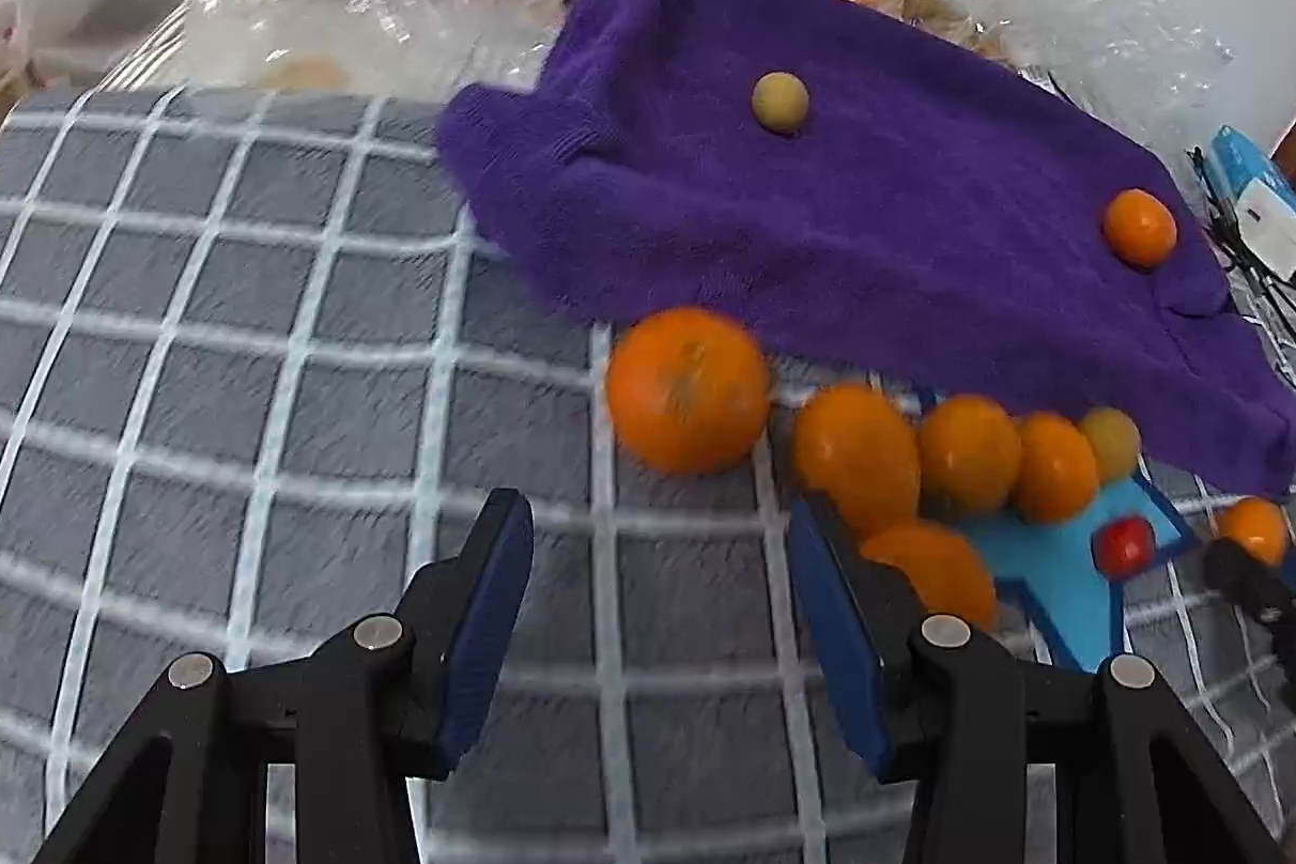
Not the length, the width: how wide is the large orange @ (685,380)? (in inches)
1.5
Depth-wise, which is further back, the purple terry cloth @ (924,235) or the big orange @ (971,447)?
purple terry cloth
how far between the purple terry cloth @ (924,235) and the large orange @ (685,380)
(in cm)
14.1
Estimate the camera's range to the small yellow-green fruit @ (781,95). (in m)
0.244
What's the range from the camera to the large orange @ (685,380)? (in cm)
14.9
